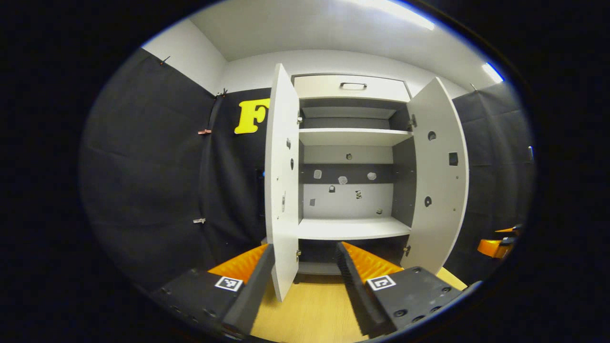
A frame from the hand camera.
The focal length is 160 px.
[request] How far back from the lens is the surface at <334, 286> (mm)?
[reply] 481 millimetres.
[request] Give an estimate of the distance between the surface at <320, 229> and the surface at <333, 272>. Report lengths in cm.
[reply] 22.6 centimetres.
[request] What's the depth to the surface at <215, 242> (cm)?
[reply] 90.0 centimetres.
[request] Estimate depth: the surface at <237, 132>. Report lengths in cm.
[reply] 94.0 centimetres.
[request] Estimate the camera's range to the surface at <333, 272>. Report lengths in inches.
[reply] 18.9 inches.
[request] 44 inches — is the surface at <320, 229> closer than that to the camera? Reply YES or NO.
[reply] YES.
